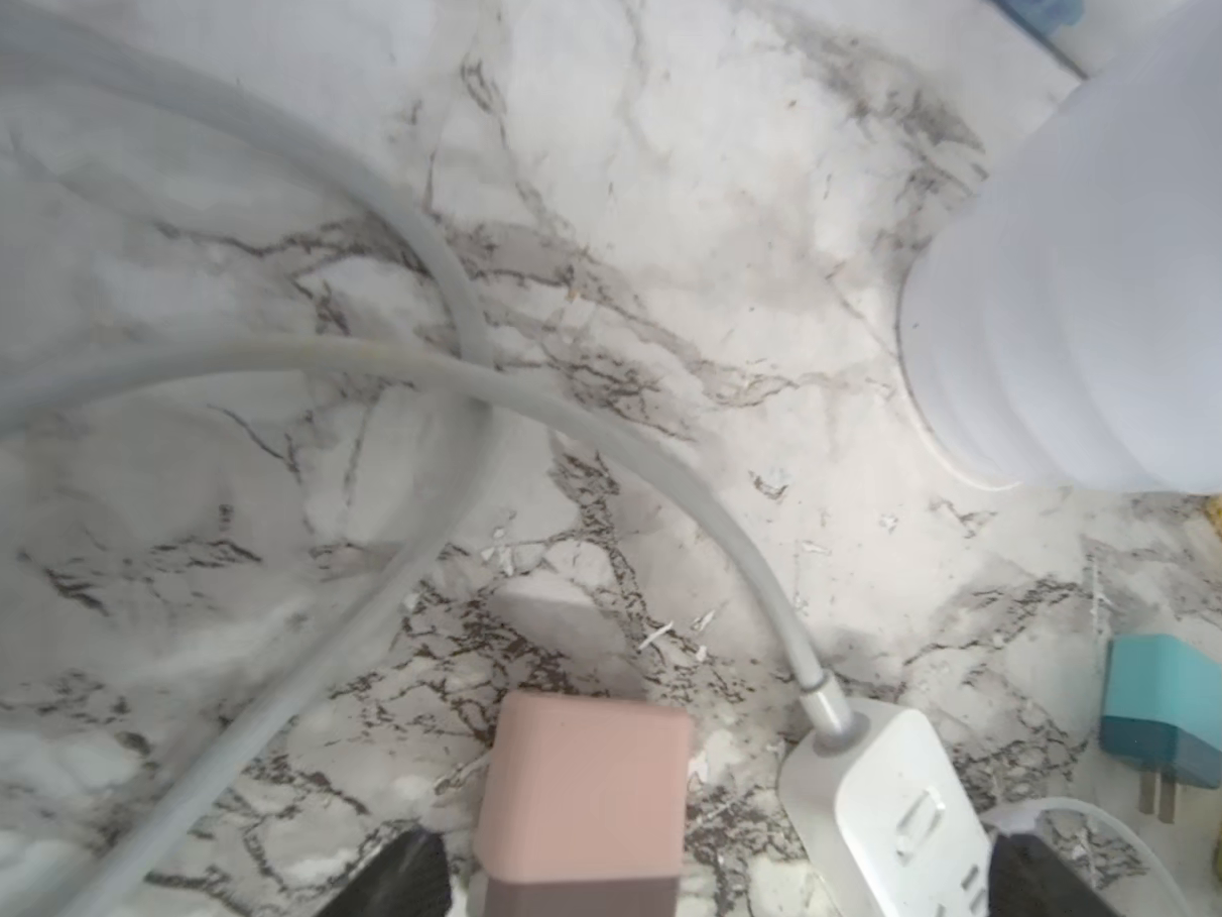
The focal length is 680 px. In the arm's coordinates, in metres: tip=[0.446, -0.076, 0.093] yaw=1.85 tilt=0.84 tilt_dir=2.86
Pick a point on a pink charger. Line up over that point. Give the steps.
Pink charger: at (583, 813)
Where the gripper would land: (577, 786)
Error right in the picture ≈ 0.002 m
Error up in the picture ≈ -0.006 m
Picture right, in the arm's axes = (cos(yaw), sin(yaw)) = (cos(1.85), sin(1.85)) = (-0.276, 0.961)
Picture up, in the arm's axes = (-sin(yaw), cos(yaw)) = (-0.961, -0.276)
Move = error right × picture right + error up × picture up = 0.002 × (-0.276, 0.961) + (-0.006) × (-0.961, -0.276) = (0.005, 0.004) m
Target = tip + move = (0.446, -0.076) + (0.005, 0.004) = (0.451, -0.072) m
Length of the move = √(0.005² + 0.004²) = 0.006 m
Lined up before the move (within 0.02 m)? 0.006 < 0.02, so yes
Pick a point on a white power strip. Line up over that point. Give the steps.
White power strip: at (897, 855)
Where the gripper would land: (577, 786)
Error right in the picture ≈ 0.089 m
Error up in the picture ≈ -0.026 m
Picture right, in the arm's axes = (cos(yaw), sin(yaw)) = (cos(1.85), sin(1.85)) = (-0.276, 0.961)
Picture up, in the arm's axes = (-sin(yaw), cos(yaw)) = (-0.961, -0.276)
Move = error right × picture right + error up × picture up = 0.089 × (-0.276, 0.961) + (-0.026) × (-0.961, -0.276) = (0.000, 0.093) m
Target = tip + move = (0.446, -0.076) + (0.000, 0.093) = (0.446, 0.017) m
Length of the move = √(0.000² + 0.093²) = 0.093 m
Lined up before the move (within 0.02 m)? 0.093 ≥ 0.02, so no
